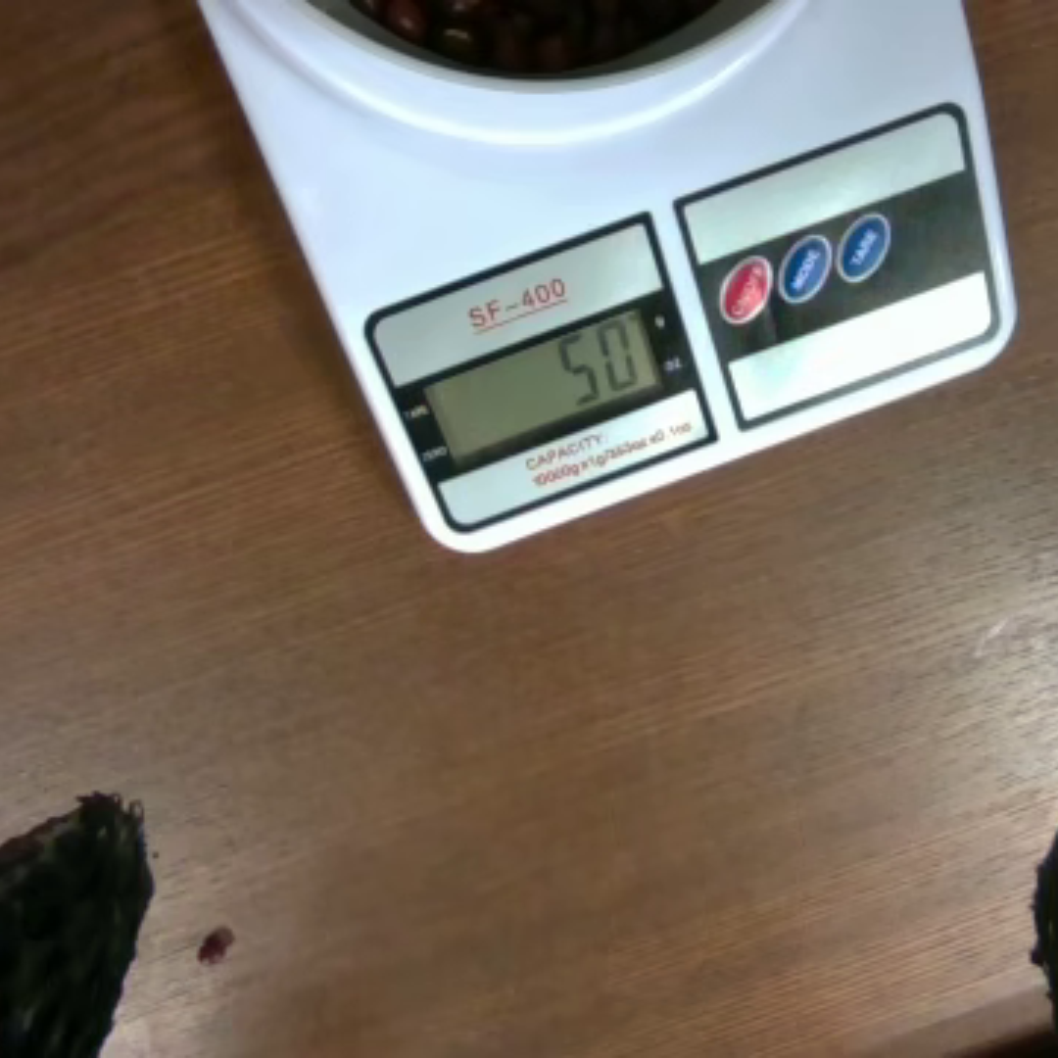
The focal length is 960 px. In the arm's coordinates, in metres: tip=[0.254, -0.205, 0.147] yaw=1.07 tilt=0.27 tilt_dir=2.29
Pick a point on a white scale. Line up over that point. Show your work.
White scale: at (656, 260)
Where the gripper would land: (552, 536)
Gap right in the picture ≈ 0.022 m
Gap up in the picture ≈ 0.068 m
Picture right, in the arm's axes = (cos(yaw), sin(yaw)) = (cos(1.07), sin(1.07)) = (0.480, 0.877)
Picture up, in the arm's axes = (-sin(yaw), cos(yaw)) = (-0.877, 0.480)
Move = gap right · picture right + gap up · picture up = 0.022 · (0.480, 0.877) + 0.068 · (-0.877, 0.480) = (-0.049, 0.052) m
Goal = tip + move = (0.254, -0.205) + (-0.049, 0.052) = (0.205, -0.153) m
Distance to move = √((-0.049)² + 0.052²) = 0.071 m
Lined up already (within 0.02 m)? 0.071 ≥ 0.02, so no
